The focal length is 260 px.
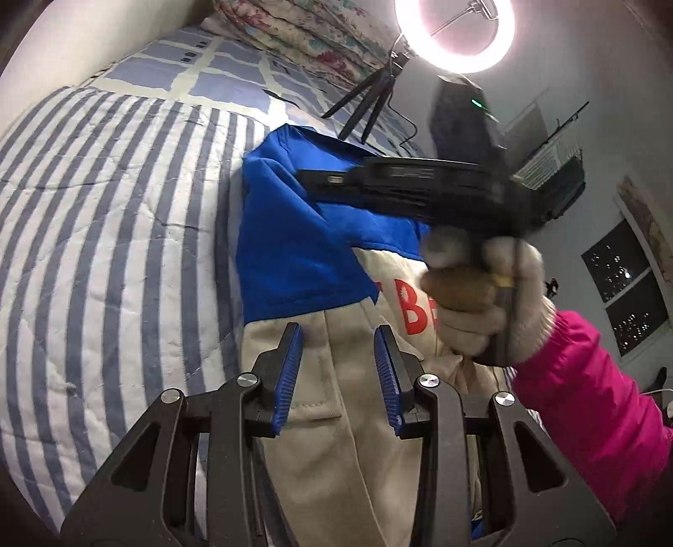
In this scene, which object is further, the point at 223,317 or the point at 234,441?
the point at 223,317

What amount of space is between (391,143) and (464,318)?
0.668m

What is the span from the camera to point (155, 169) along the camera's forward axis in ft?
0.466

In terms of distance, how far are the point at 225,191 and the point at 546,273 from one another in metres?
3.416

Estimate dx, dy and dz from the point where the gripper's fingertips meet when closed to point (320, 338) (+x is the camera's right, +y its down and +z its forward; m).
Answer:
(-0.009, 0.005, 0.008)

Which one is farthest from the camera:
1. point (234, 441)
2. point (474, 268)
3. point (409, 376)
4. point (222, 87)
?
point (222, 87)

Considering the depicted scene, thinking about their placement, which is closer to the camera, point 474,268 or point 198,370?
point 198,370

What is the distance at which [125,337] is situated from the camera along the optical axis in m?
0.085

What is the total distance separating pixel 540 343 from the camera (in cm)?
12.4

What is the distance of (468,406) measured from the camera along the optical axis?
2.71 inches

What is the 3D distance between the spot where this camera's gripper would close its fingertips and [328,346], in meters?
0.013

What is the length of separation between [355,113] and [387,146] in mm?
246

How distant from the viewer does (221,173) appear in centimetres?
18.4

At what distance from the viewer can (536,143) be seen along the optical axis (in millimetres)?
1499

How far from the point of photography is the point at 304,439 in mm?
107

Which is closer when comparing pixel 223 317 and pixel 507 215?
pixel 507 215

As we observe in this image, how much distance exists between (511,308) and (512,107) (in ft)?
7.668

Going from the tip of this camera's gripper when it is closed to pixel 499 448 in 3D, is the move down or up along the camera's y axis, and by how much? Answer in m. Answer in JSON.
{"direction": "down", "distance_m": 0.018}

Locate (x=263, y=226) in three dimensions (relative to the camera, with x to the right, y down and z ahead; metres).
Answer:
(-0.046, -0.024, 0.152)

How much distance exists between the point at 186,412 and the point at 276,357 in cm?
4.2

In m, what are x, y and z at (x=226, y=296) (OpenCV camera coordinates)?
(-0.063, 0.018, 0.135)

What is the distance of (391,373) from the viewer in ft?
0.287

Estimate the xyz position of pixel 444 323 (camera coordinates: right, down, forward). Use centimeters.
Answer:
(6.7, 3.6, 14.9)

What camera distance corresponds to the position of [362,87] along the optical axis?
1.342 feet

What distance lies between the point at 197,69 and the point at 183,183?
30.8 cm

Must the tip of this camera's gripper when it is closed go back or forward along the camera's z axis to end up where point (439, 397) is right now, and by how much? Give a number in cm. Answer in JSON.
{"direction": "back", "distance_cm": 6.2}

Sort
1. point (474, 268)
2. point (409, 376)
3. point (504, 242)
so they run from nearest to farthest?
1. point (409, 376)
2. point (504, 242)
3. point (474, 268)
